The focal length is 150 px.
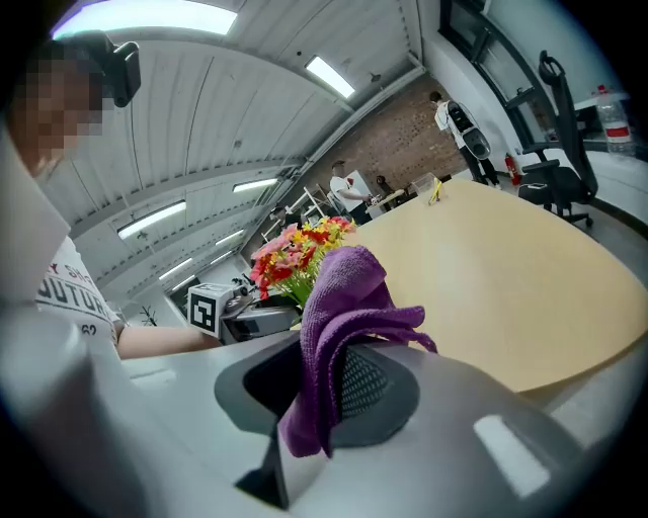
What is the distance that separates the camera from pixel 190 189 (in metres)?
2.108

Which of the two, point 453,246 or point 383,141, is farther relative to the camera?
point 383,141

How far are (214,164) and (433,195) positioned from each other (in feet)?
10.567

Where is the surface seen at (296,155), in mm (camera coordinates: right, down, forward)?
(-687, -2773, 3762)

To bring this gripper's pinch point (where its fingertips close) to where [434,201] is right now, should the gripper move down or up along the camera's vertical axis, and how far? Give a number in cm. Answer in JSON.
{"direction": "up", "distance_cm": 26.7}

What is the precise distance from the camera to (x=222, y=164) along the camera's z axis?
2327 millimetres

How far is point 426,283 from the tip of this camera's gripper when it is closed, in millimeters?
232

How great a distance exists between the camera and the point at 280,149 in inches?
121.45

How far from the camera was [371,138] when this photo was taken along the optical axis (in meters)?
2.999

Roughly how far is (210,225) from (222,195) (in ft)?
3.397

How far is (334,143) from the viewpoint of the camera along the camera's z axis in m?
3.402

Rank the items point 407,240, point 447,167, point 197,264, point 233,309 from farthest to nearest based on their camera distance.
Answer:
point 197,264 > point 447,167 > point 407,240 > point 233,309

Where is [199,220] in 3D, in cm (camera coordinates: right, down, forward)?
(-326.5, -95.4, 344.1)

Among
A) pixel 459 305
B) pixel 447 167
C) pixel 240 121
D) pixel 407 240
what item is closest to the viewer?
pixel 459 305

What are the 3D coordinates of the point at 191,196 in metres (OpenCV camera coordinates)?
(-2.626, -1.194, 2.448)

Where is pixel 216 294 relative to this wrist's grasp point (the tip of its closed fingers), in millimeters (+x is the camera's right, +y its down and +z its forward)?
(-149, 6, 92)

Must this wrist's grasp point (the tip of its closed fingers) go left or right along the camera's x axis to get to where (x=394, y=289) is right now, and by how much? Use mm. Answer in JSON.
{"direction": "right", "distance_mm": 153}

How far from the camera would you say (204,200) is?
289.4cm

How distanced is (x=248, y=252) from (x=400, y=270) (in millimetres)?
5718

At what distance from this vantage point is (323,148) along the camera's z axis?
3.376 m

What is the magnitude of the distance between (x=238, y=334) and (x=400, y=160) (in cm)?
405.0

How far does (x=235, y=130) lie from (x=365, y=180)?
266.2 centimetres

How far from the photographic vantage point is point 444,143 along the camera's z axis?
7.272ft

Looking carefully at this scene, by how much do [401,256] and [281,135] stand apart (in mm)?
3482

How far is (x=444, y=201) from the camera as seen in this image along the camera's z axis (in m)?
0.458

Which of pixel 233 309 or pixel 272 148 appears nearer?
pixel 233 309

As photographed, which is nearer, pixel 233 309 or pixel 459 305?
pixel 459 305
